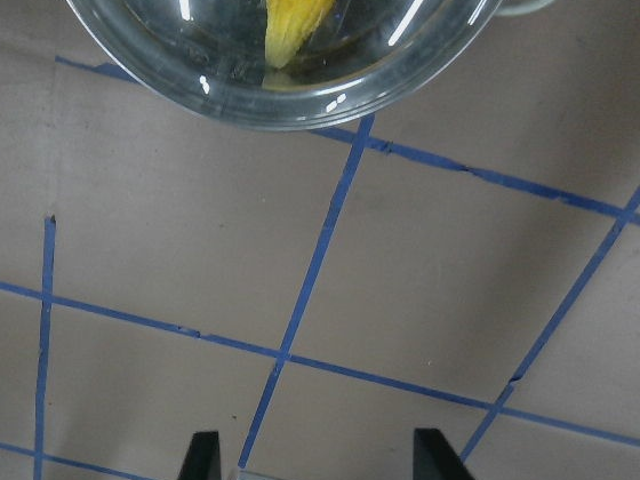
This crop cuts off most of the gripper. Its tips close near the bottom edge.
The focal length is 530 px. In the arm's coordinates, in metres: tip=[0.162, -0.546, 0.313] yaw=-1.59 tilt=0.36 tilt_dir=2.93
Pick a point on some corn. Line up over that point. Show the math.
Corn: pixel (295, 14)
Spot straight below the gripper: (315, 165)
Offset right in the image ≈ -0.013 m
Offset up in the image ≈ 0.118 m
Image right, in the arm's axes = (cos(yaw), sin(yaw)) = (cos(-1.59), sin(-1.59)) = (-0.019, -1.000)
Image up, in the arm's axes = (-sin(yaw), cos(yaw)) = (1.000, -0.019)
Move = offset right * image right + offset up * image up = -0.013 * (-0.019, -1.000) + 0.118 * (1.000, -0.019) = (0.118, 0.011) m
Target = tip + move = (0.162, -0.546) + (0.118, 0.011) = (0.280, -0.535) m
Distance to move = sqrt(0.118^2 + 0.011^2) = 0.119 m
Already lined up (within 0.02 m)? 0.119 >= 0.02, so no
